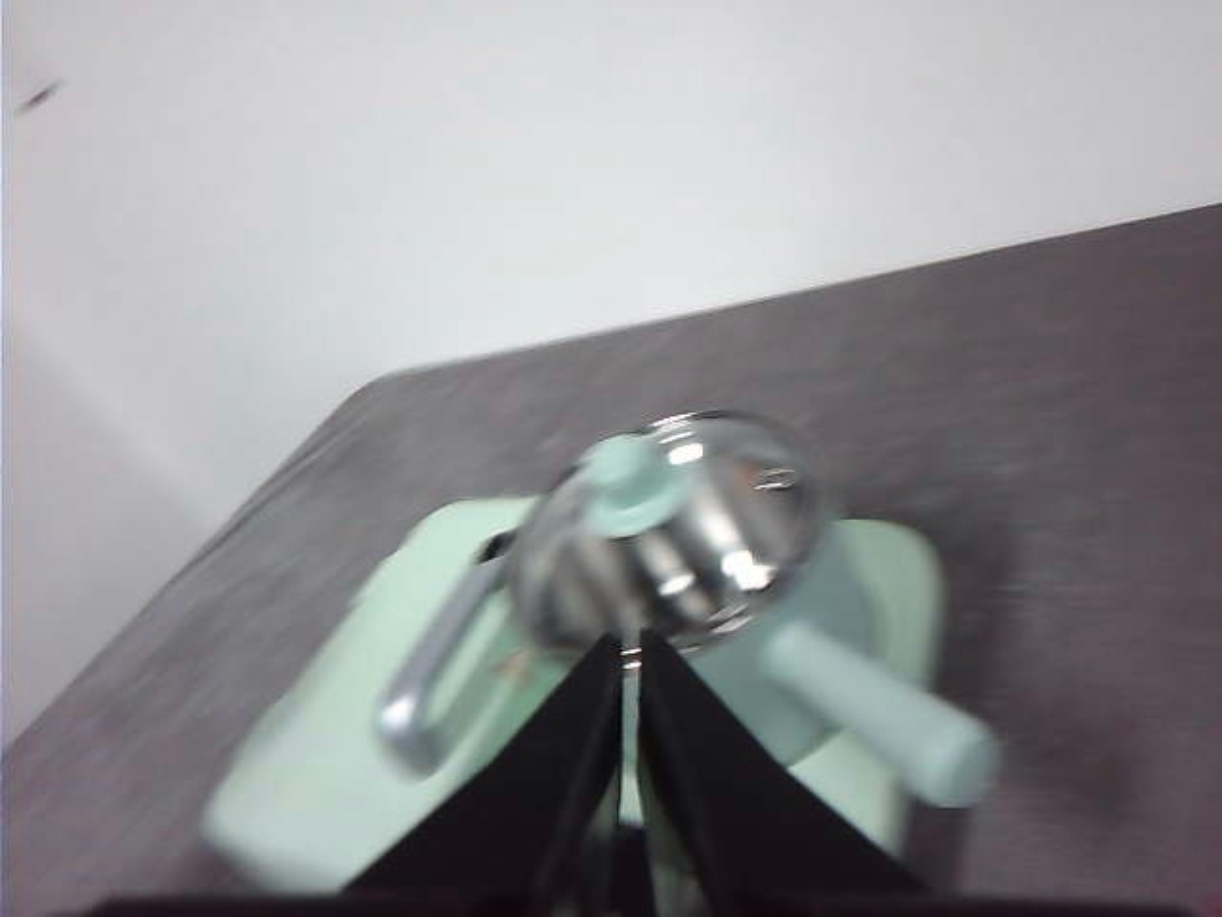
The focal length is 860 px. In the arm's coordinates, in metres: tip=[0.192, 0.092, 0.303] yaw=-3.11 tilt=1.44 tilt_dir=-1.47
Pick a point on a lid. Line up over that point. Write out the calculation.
Lid: pixel (678, 522)
Spot straight below the gripper: below the image
Gap right in the image ≈ -0.036 m
Gap up in the image ≈ 0.219 m
Image right, in the arm's axes = (cos(yaw), sin(yaw)) = (cos(-3.11), sin(-3.11)) = (-1.000, -0.032)
Image up, in the arm's axes = (-sin(yaw), cos(yaw)) = (0.032, -1.000)
Move = gap right × image right + gap up × image up = -0.036 × (-1.000, -0.032) + 0.219 × (0.032, -1.000) = (0.043, -0.218) m
Goal = tip + move = (0.192, 0.092) + (0.043, -0.218) = (0.235, -0.126) m
Length of the move = √(0.043² + (-0.218)²) = 0.222 m
Lined up before the move (within 0.02 m)? 0.222 ≥ 0.02, so no
